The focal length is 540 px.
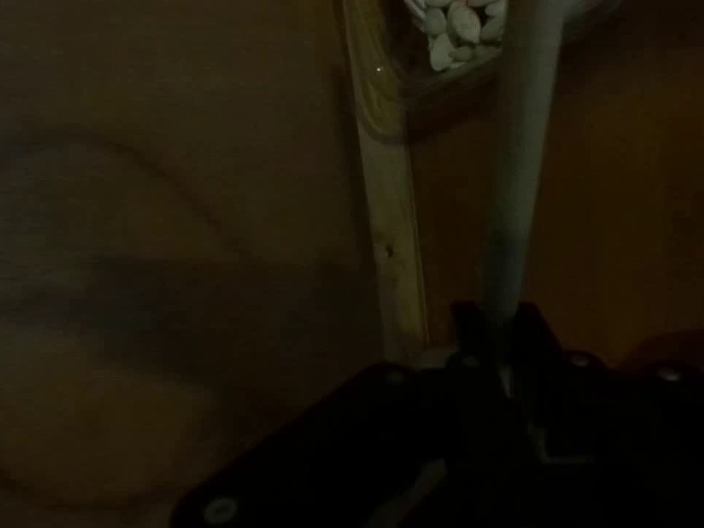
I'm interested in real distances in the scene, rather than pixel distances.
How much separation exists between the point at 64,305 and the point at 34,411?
39mm

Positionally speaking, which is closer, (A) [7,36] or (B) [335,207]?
(A) [7,36]

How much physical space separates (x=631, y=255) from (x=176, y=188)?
0.219 meters

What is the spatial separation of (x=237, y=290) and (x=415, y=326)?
0.437 ft

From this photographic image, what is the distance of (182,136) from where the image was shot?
23.9cm

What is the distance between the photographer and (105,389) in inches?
8.60

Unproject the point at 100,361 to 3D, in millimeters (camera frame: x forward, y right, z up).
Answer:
(217, -96, -38)

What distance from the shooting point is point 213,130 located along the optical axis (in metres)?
0.248

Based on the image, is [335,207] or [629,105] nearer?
[629,105]

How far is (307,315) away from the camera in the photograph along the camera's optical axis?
0.287 metres

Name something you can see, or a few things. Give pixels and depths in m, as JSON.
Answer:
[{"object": "pale rod", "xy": [526, 147], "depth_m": 0.128}]

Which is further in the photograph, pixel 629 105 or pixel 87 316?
pixel 629 105

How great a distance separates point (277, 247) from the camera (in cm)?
27.4

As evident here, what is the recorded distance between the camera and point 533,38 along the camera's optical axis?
0.114 meters

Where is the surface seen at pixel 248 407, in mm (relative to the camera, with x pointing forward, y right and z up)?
(262, -49, -68)

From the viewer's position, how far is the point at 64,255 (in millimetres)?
209

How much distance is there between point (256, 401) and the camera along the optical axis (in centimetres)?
26.5

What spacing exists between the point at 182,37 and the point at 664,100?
0.218m
